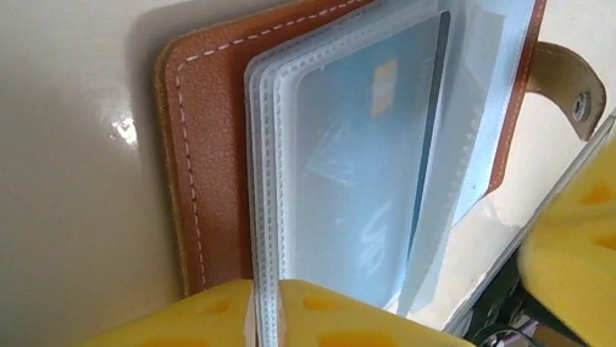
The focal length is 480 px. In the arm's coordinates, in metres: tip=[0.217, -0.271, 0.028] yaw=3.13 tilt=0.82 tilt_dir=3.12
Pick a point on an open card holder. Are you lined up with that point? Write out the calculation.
Open card holder: at (209, 148)
Where the gripper would land if lowered vertically: (256, 295)
Offset right in the picture ≈ -0.005 m
Offset up in the picture ≈ 0.034 m
Picture right, in the arm's axes = (cos(yaw), sin(yaw)) = (cos(3.13), sin(3.13)) = (-1.000, 0.012)
Picture up, in the arm's axes = (-sin(yaw), cos(yaw)) = (-0.012, -1.000)
Move = offset right * picture right + offset up * picture up = -0.005 * (-1.000, 0.012) + 0.034 * (-0.012, -1.000) = (0.005, -0.034) m
New position = tip + move = (0.217, -0.271) + (0.005, -0.034) = (0.222, -0.305) m
Length of the move = sqrt(0.005^2 + (-0.034)^2) = 0.034 m
Lined up (within 0.02 m)? 0.034 >= 0.02, so no
